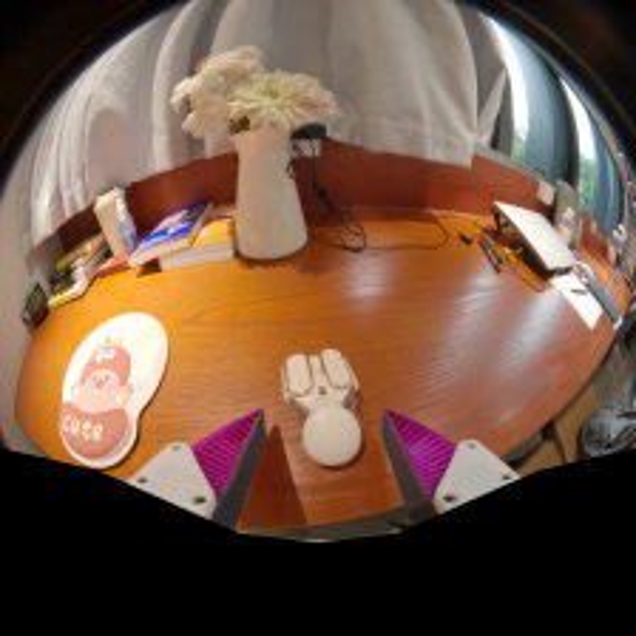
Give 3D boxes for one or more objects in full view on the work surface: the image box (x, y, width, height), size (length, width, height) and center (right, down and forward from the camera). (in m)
1. white paw-shaped device: [281, 349, 80, 117], [0.100, 0.060, 0.040], [0.005, 0.075, 0.199] m

